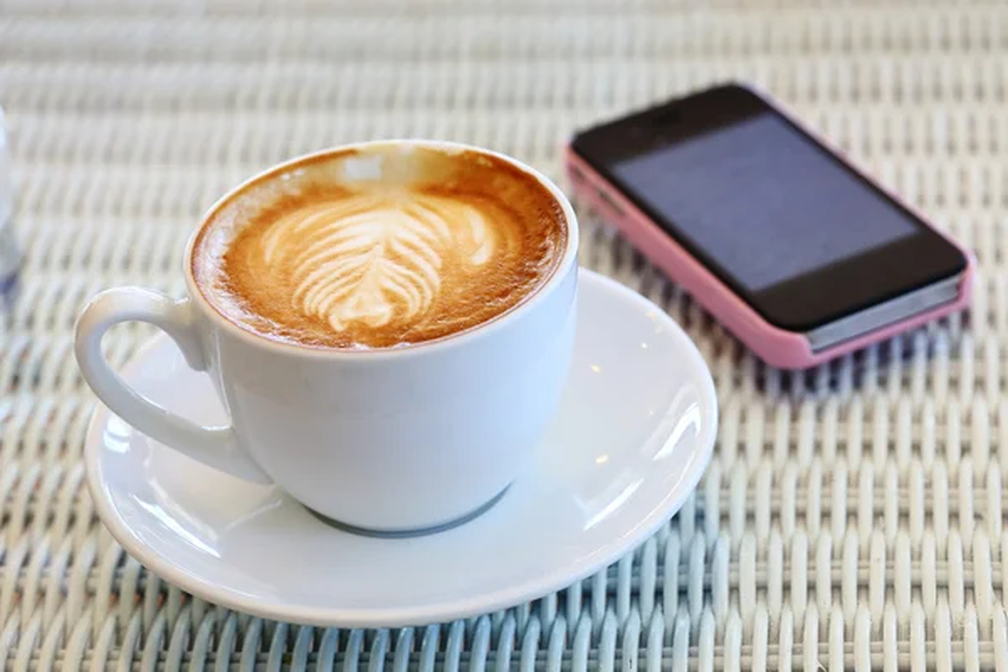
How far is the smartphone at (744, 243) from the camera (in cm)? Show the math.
Opposite edges: (570, 143), (967, 302)
Actual span parallel to the image plane ~ 11.8 cm
Span in the image = sqrt((967 - 570)**2 + (302 - 143)**2) = 428 px
Focal length ~ 2770 px
Distance from the camera = focal length * actual span / span in the image = 2770 * 11.8 / 428 = 76.4 cm
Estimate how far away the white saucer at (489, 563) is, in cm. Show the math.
Opposite edges: (92, 500), (716, 401)
Actual span parallel to the image plane ~ 15.5 cm
Span in the image = sqrt((716 - 92)**2 + (500 - 401)**2) = 632 px
Distance from the camera = focal length * actual span / span in the image = 2770 * 15.5 / 632 = 67.9 cm
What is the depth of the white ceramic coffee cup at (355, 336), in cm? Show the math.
Opposite edges: (74, 336), (574, 336)
Actual span parallel to the image plane ~ 11.9 cm
Span in the image = 574 - 74 = 500 px
Distance from the camera = focal length * actual span / span in the image = 2770 * 11.9 / 500 = 65.9 cm
